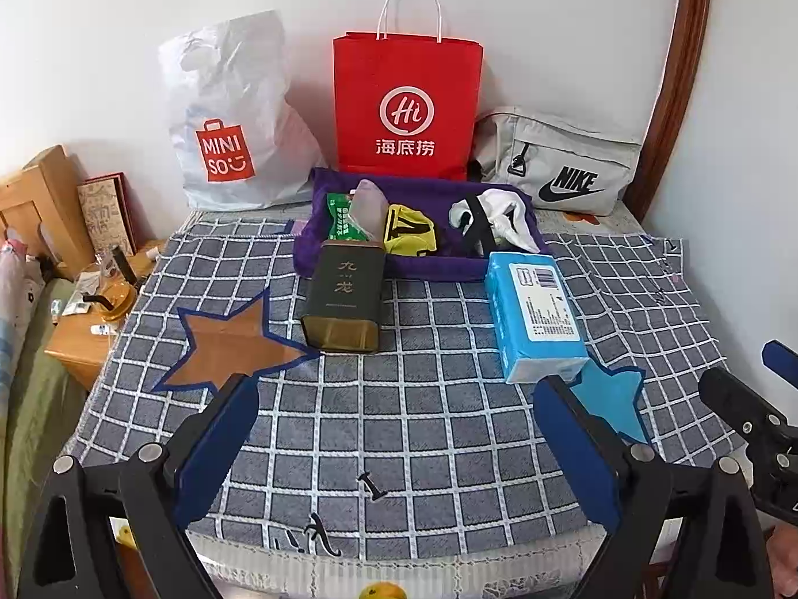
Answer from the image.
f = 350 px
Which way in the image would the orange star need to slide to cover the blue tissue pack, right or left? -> right
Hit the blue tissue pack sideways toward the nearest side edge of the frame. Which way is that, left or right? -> right
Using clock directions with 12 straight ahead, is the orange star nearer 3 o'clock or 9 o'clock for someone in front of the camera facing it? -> 3 o'clock
